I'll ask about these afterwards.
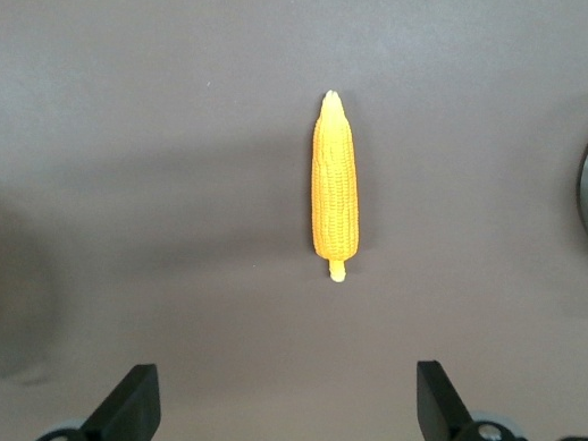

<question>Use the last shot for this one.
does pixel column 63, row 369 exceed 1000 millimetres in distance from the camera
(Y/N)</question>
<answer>N</answer>
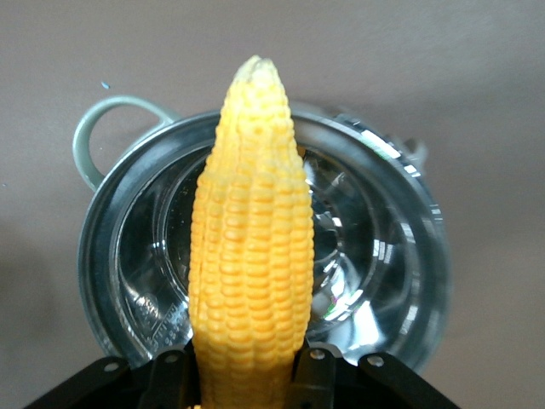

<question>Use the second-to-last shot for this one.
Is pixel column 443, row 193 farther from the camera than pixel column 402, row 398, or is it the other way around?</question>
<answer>pixel column 402, row 398</answer>
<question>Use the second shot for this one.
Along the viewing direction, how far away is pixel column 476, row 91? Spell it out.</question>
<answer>two hundred eighty-nine millimetres</answer>
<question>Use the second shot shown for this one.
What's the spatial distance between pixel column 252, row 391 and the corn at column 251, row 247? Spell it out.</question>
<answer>fifty-three millimetres</answer>
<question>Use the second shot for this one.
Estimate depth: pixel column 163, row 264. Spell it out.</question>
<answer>two hundred eighty-eight millimetres</answer>
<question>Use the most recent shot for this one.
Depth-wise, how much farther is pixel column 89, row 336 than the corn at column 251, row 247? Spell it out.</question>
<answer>two hundred seventy-eight millimetres</answer>
